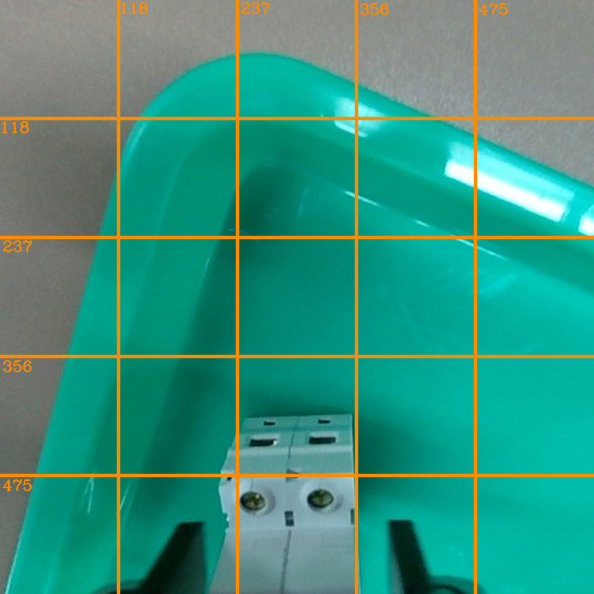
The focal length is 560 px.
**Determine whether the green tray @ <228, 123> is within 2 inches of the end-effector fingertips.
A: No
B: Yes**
A

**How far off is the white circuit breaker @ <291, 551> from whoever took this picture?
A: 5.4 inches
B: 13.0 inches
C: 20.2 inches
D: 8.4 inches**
A

